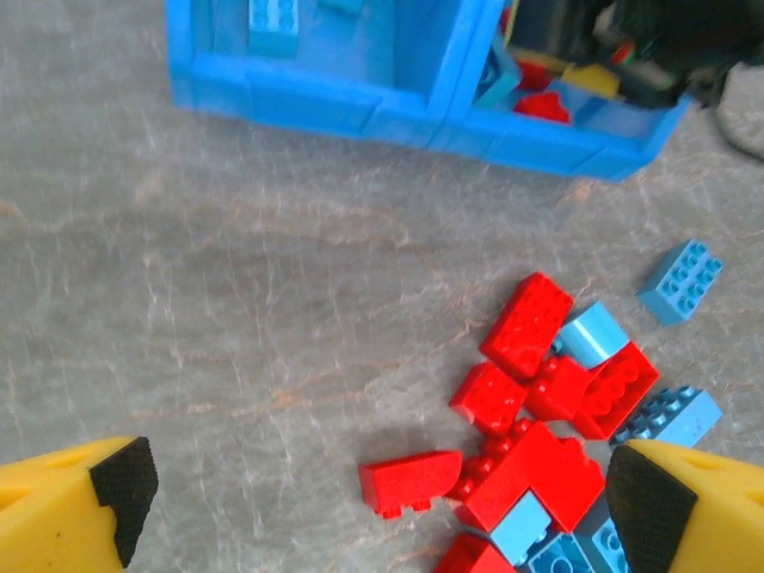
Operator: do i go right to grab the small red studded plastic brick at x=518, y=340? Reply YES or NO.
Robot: YES.
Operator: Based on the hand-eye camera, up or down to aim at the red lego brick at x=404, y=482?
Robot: down
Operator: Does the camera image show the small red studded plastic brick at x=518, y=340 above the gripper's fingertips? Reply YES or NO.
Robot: YES.
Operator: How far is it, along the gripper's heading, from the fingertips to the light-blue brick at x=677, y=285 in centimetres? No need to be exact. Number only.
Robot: 23
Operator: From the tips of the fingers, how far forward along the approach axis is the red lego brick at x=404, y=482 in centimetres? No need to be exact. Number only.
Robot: 10
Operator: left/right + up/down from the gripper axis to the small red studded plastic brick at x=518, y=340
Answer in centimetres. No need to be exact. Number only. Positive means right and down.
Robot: (8, 8)
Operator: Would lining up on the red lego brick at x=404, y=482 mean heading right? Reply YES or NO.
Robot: YES.
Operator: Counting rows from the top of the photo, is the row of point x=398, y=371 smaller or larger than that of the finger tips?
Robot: Smaller.
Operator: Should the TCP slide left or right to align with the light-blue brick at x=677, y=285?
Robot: right
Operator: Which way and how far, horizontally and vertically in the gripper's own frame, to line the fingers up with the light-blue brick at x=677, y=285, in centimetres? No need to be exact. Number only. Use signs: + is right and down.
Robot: (21, 7)
